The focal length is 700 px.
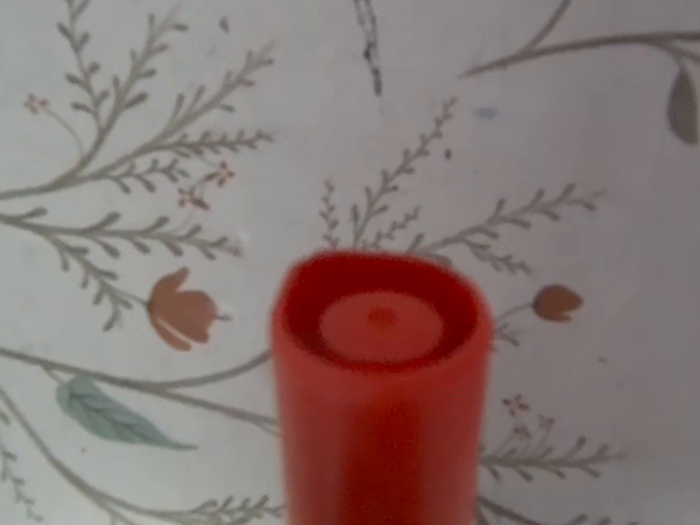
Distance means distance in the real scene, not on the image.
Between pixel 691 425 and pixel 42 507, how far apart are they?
106 millimetres

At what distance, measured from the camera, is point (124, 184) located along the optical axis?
0.360 ft

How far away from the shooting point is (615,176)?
0.334 feet

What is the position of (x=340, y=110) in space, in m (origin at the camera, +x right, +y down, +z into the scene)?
(-0.001, -0.021, 0.105)

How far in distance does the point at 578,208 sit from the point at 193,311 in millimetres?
61

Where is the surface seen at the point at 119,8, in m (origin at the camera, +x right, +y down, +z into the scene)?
(-0.035, -0.036, 0.106)

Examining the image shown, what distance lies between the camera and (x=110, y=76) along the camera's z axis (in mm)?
108

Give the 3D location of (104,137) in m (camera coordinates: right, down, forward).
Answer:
(-0.038, -0.018, 0.109)

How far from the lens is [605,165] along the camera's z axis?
102 millimetres

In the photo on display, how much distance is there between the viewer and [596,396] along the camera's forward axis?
0.106 metres

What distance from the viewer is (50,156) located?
11.0cm

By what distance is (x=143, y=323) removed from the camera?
0.368 ft

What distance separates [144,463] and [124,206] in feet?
0.129

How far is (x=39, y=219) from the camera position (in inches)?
4.40

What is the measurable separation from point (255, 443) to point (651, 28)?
8.5cm

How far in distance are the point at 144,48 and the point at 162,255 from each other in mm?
30

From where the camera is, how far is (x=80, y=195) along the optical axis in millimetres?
111
